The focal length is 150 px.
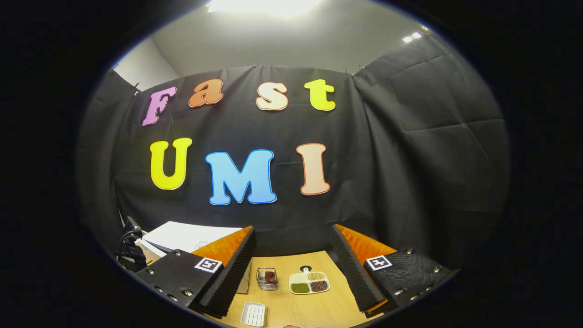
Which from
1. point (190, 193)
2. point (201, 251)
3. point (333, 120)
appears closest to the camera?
point (201, 251)

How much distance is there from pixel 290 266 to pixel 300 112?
35.36 inches

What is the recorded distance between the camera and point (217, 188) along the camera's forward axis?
0.629 metres

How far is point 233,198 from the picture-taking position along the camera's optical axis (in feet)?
2.162

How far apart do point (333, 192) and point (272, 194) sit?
32.5 centimetres

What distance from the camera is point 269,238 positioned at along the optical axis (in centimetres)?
65.4

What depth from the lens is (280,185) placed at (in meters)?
0.714

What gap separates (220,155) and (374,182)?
0.826m

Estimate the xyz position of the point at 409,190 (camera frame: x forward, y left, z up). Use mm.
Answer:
(521, -558, -128)

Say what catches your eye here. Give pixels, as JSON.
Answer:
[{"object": "tray", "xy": [253, 314]}, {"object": "basket", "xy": [267, 278]}, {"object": "worktop", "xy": [319, 305]}, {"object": "dish", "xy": [309, 282]}]

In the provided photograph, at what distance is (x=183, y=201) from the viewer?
0.556 meters

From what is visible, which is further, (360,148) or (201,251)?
(360,148)

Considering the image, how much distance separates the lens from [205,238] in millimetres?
397

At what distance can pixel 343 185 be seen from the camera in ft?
2.506

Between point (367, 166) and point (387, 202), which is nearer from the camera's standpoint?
point (387, 202)

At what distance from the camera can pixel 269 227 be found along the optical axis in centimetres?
66.9

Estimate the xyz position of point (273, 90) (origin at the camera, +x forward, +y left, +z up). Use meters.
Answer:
(0.733, 0.106, 0.500)

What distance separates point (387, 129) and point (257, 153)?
27.72 inches
